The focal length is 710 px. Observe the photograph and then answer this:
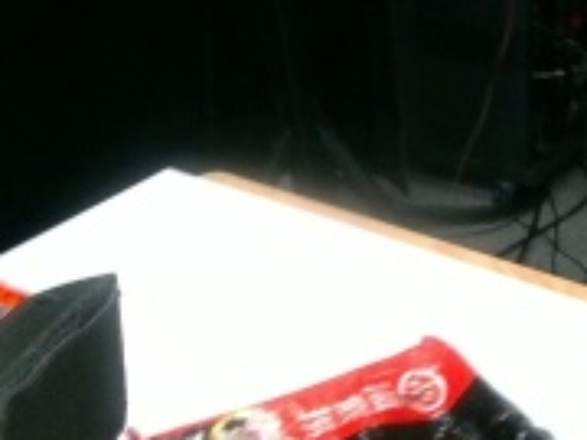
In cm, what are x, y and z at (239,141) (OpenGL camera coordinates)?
(-12.8, 18.7, -176.8)

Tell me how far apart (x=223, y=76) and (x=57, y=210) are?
502mm

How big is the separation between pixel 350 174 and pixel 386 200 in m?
0.11

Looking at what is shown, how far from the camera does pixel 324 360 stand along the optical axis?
1.526ft

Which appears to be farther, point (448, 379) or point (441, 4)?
point (441, 4)

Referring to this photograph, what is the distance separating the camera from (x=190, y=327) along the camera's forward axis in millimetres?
525

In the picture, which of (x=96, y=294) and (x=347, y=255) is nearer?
(x=96, y=294)

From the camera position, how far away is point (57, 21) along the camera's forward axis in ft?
4.44

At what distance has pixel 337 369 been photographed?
45.3 centimetres

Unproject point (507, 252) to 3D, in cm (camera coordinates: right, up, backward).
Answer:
(50.5, -7.8, -165.2)

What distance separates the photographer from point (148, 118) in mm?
1558

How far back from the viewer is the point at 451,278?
51.9cm

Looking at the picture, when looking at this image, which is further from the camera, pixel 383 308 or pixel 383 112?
pixel 383 112

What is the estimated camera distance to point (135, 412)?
0.45 meters

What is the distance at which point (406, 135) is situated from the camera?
1.68 meters

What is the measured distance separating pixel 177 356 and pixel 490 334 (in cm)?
21.6

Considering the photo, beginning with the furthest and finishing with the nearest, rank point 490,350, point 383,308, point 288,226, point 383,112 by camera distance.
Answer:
1. point 383,112
2. point 288,226
3. point 383,308
4. point 490,350

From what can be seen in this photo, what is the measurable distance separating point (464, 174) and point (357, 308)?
134.5 cm

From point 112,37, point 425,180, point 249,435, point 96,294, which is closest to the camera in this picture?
point 96,294

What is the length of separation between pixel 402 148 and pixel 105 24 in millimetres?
694

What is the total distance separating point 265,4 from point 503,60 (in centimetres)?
53.7

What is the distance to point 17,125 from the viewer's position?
135.0 centimetres

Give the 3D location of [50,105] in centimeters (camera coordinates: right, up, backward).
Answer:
(-45.8, 21.3, -138.8)
